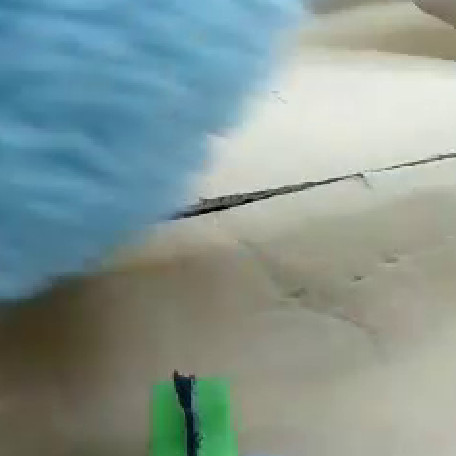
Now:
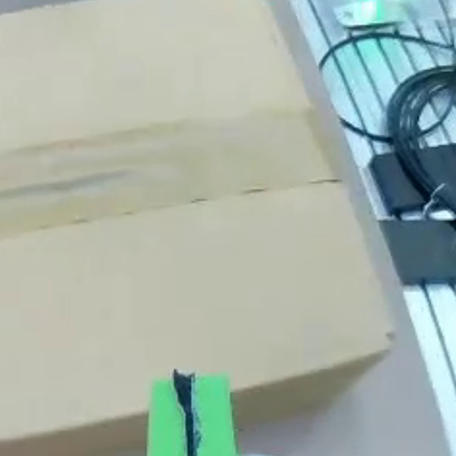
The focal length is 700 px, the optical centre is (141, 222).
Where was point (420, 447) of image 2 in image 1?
out of view
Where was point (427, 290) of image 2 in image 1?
out of view
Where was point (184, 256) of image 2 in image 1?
[389, 299]
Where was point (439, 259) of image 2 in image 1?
out of view
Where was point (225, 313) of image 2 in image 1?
out of view
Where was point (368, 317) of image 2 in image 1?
out of view
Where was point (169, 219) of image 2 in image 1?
[355, 249]
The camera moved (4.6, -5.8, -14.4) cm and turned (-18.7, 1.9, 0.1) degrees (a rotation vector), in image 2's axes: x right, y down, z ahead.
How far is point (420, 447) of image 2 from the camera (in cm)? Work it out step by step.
In image 1: out of view, so can't triangulate
Depth ≈ 39.6 cm
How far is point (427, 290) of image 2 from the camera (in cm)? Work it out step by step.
In image 1: out of view, so can't triangulate
Depth ≈ 60.1 cm
